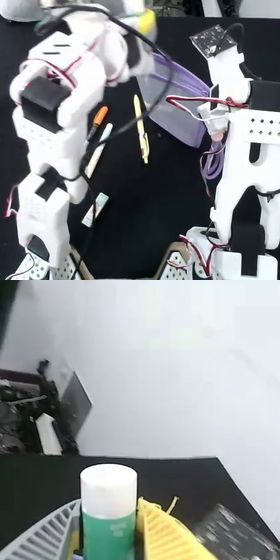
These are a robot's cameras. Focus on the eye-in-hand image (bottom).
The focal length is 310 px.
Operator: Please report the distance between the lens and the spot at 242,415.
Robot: 69.5 centimeters
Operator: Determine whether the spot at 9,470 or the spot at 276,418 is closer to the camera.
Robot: the spot at 9,470
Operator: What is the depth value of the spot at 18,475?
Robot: 45.0 centimeters
